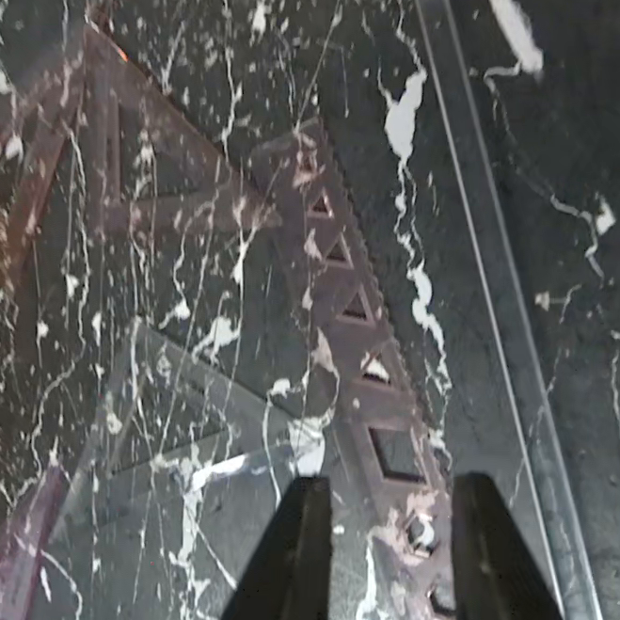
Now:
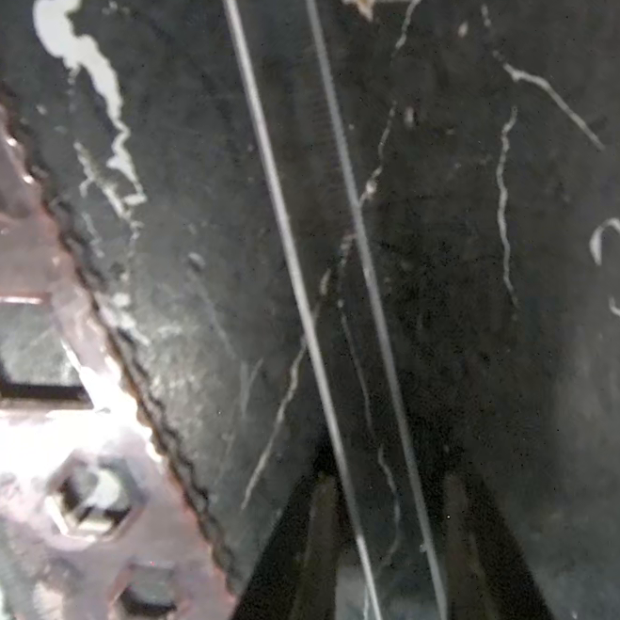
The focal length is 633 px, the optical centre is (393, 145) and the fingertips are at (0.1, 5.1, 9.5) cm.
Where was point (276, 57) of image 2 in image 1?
[507, 326]
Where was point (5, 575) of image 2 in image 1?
[379, 575]
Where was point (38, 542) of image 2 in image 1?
[395, 557]
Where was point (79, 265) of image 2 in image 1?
[423, 415]
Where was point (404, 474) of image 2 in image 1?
[575, 541]
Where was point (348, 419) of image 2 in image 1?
[545, 507]
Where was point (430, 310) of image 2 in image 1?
[582, 451]
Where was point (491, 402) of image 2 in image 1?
[618, 507]
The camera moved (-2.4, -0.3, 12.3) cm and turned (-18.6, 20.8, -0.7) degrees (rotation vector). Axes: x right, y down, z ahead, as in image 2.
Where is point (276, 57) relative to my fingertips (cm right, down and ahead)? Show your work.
In image 1: (507, 326)
Lens distortion: small, but non-square pixels can throw off triangulation
Depth by eye ≈ 8.6 cm
Right of the camera = (x - centre x) · depth / focal length = (276 - 393) · 8.6 / 633 = -1.6 cm
Down from the camera = (y - centre y) · depth / focal length = (57 - 145) · 8.6 / 633 = -1.2 cm
From the fingertips = (right, down, depth) - fingertips = (-1.6, -1.2, 8.6) - (0.1, 5.1, 9.5) = (-1.7, -6.3, -0.9) cm
Would closing now pinch that exact spot? no
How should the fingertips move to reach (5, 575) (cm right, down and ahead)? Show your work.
In image 1: (379, 575)
Lens distortion: small, but non-square pixels can throw off triangulation
Depth by eye ≈ 10.0 cm
Right of the camera ≈ -6.1 cm
Down from the camera ≈ 6.3 cm
From the fingertips = (right, down, depth) - fingertips = (-6.1, 6.3, 10.0) - (0.1, 5.1, 9.5) = (-6.2, 1.2, 0.5) cm
Would closing now pinch that exact spot? no
